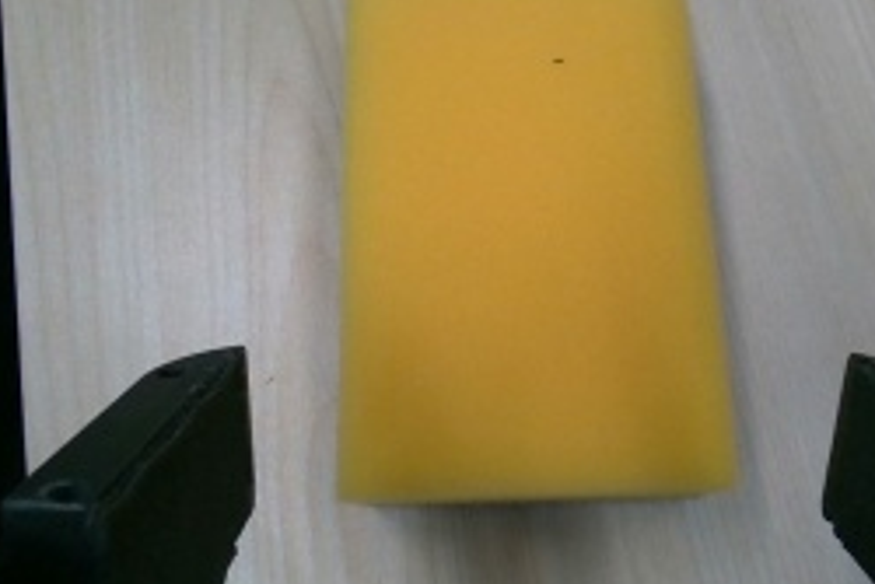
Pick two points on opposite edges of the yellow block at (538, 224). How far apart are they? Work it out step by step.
True size ≈ 6.7 cm
Endpoints: (344, 230), (708, 220)
Size in the image = √((708 − 344)² + (230 − 220)²) = 364 px
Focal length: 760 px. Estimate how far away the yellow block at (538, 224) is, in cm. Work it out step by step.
Depth = focal length × true size ÷ size in the image = 760 × 6.7 ÷ 364 = 14.0 cm
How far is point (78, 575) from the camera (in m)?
0.061
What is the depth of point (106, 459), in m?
0.068
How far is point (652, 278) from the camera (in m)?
0.136
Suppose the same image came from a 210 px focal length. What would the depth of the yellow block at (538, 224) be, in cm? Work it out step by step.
Depth = focal length × true size ÷ size in the image = 210 × 6.7 ÷ 364 = 3.9 cm
